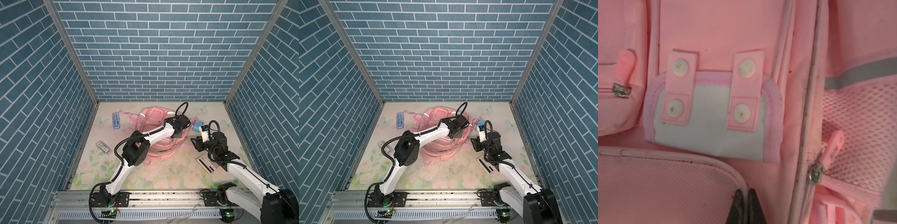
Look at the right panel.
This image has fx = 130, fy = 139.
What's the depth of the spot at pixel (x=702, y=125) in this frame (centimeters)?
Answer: Approximately 9.2 centimeters.
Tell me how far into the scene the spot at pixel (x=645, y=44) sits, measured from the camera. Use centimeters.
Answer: Approximately 10.9 centimeters.
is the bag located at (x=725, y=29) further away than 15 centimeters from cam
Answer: No.
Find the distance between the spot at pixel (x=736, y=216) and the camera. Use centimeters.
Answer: Approximately 6.2 centimeters.
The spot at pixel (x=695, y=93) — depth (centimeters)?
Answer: Approximately 9.5 centimeters.
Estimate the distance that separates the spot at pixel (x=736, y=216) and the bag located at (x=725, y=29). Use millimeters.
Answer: Approximately 116 millimeters.
